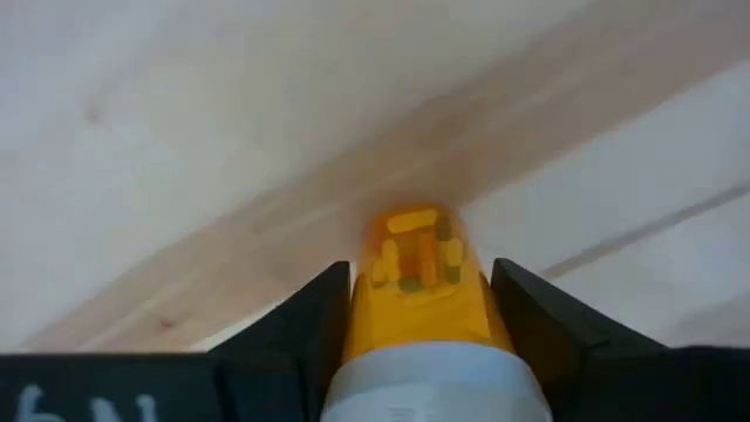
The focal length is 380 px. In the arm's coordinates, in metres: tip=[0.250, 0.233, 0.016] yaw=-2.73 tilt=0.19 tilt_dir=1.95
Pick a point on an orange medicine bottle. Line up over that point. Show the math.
Orange medicine bottle: at (413, 264)
Where the gripper would land: (409, 223)
Gap right in the picture ≈ -0.002 m
Gap up in the picture ≈ 0.014 m (measured parallel to the ground, though from here the point appears below the landing spot)
Picture right, in the arm's axes = (cos(yaw), sin(yaw)) = (cos(-2.73), sin(-2.73)) = (-0.916, -0.400)
Picture up, in the arm's axes = (-sin(yaw), cos(yaw)) = (0.400, -0.916)
Move = gap right × picture right + gap up × picture up = -0.002 × (-0.916, -0.400) + 0.014 × (0.400, -0.916) = (0.007, -0.012) m
Goal = tip + move = (0.250, 0.233) + (0.007, -0.012) = (0.257, 0.221) m
Length of the move = √(0.007² + (-0.012)²) = 0.014 m
Lined up before moving (within 0.02 m)? 0.014 < 0.02, so yes
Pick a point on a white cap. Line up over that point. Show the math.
White cap: at (436, 385)
Where the gripper would land: (409, 223)
Gap right in the picture ≈ -0.001 m
Gap up in the picture ≈ 0.018 m (measured parallel to the ground, though from here the point appears below the landing spot)
Picture right, in the arm's axes = (cos(yaw), sin(yaw)) = (cos(-2.73), sin(-2.73)) = (-0.916, -0.400)
Picture up, in the arm's axes = (-sin(yaw), cos(yaw)) = (0.400, -0.916)
Move = gap right × picture right + gap up × picture up = -0.001 × (-0.916, -0.400) + 0.018 × (0.400, -0.916) = (0.008, -0.016) m
Goal = tip + move = (0.250, 0.233) + (0.008, -0.016) = (0.258, 0.217) m
Length of the move = √(0.008² + (-0.016)²) = 0.018 m
Lined up before moving (within 0.02 m)? 0.018 < 0.02, so yes
